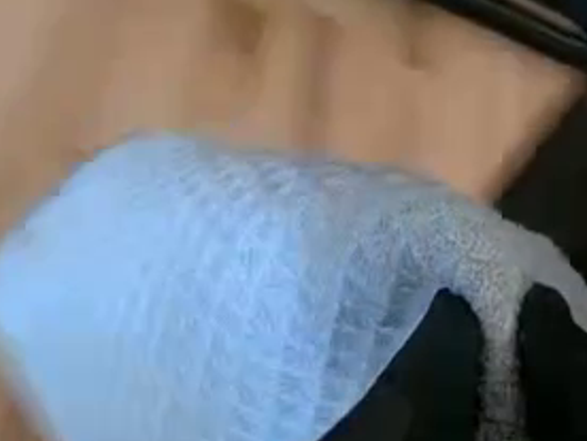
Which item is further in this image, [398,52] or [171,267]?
[398,52]

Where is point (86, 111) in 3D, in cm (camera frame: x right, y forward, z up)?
(-9.9, 36.3, 5.4)

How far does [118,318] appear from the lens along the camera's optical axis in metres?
0.129

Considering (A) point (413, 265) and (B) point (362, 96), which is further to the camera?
(B) point (362, 96)

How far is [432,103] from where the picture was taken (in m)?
0.462

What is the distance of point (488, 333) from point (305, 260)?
1.33 inches

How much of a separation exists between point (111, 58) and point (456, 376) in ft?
1.130

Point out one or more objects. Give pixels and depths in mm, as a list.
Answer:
- cloth (488, 278): 97 mm

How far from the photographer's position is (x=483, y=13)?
482 mm

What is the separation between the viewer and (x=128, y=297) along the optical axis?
12.9 cm

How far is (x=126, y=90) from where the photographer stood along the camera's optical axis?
1.244 ft

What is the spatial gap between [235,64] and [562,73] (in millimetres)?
269

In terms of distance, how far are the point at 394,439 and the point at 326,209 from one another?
58 mm

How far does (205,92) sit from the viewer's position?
1.308 ft

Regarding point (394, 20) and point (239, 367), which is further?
point (394, 20)

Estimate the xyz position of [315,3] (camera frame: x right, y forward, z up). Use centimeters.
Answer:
(1.6, 45.5, 14.2)

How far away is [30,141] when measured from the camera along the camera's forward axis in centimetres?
34.4

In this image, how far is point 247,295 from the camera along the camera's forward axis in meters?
0.114
